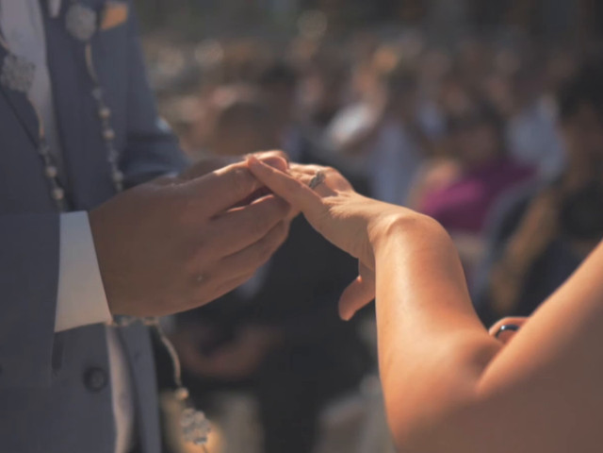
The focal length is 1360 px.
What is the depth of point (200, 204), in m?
1.03
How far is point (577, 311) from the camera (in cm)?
81.4
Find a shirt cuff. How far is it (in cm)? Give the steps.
Position in the image: (79, 276)
Endpoints: (74, 212), (82, 325)
Apparent size = √((82 - 74)² + (325 - 212)²) = 113 px
Actual size ≈ 8.5 cm
Distance = focal length · actual size / apparent size = 1360 · 8.5 / 113 = 102.3 cm
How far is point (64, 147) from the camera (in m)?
1.13
